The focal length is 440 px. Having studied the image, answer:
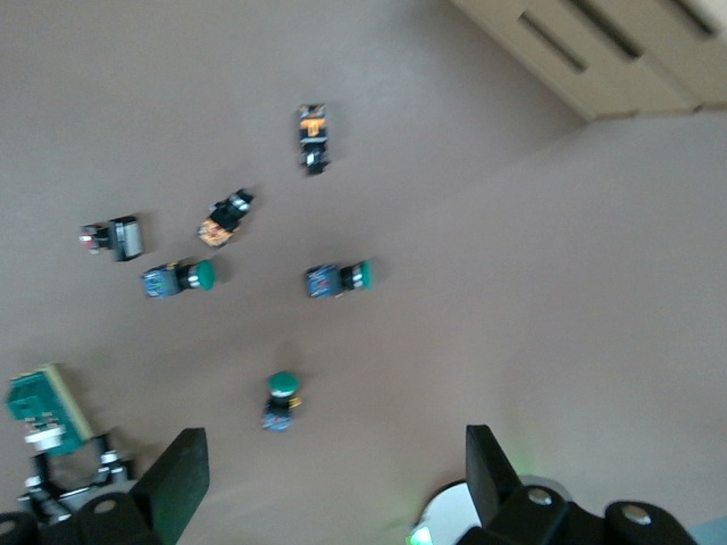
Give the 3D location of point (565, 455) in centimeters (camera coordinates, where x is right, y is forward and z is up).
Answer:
(31.8, 69.7, -29.0)

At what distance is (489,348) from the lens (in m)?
0.628

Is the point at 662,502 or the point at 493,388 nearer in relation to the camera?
the point at 493,388

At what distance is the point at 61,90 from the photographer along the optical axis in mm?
489

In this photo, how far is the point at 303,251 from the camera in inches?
22.26

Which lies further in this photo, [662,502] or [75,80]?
[662,502]

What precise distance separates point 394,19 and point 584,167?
29.8cm

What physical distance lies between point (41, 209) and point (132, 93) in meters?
0.182

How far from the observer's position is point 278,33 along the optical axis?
48.9cm

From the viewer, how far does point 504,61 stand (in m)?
0.516

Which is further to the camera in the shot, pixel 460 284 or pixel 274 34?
pixel 460 284

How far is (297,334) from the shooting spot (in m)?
0.599

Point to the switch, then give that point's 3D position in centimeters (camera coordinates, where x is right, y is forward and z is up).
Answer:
[48, 410], at (-41.2, 56.4, -17.6)

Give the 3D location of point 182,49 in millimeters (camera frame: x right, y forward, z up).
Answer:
(-205, 486, 251)

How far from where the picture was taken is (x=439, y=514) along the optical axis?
2.196 ft

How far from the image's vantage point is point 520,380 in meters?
0.649

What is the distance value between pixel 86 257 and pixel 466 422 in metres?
0.571

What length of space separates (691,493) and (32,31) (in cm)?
114.4
